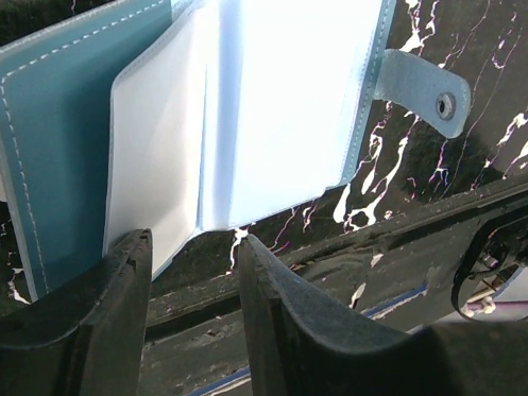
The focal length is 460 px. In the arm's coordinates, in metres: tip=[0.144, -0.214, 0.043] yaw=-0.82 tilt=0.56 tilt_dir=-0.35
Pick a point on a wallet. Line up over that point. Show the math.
Wallet: at (179, 105)
Where the gripper would land: (167, 209)
Error right in the picture ~ 0.006 m
Error up in the picture ~ 0.038 m
Picture right, in the arm's axes = (cos(yaw), sin(yaw)) = (cos(-0.82), sin(-0.82)) = (0.682, -0.731)
Picture up, in the arm's axes = (-sin(yaw), cos(yaw)) = (0.731, 0.682)
Move = error right * picture right + error up * picture up = 0.006 * (0.682, -0.731) + 0.038 * (0.731, 0.682) = (0.032, 0.022) m
New position = tip + move = (0.144, -0.214) + (0.032, 0.022) = (0.176, -0.192) m
Length of the move = sqrt(0.032**2 + 0.022**2) = 0.039 m
Lined up before the move (within 0.02 m)? 0.039 >= 0.02, so no
